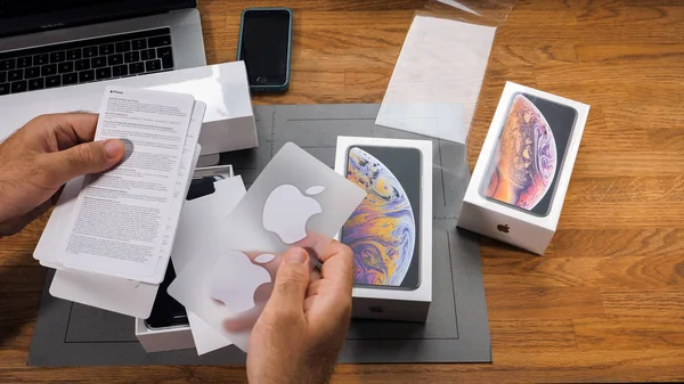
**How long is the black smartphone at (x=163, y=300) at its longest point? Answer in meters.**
About 0.147 m.

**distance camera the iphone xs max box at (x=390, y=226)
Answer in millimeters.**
Close to 876 mm.

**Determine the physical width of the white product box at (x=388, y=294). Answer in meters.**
Something like 0.085 m.

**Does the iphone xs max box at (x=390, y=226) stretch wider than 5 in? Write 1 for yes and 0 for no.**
0

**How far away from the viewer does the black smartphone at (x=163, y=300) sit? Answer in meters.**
The black smartphone at (x=163, y=300) sits about 0.847 m away.

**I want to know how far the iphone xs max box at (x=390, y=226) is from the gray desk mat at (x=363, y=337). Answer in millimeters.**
It comes to 110 mm.

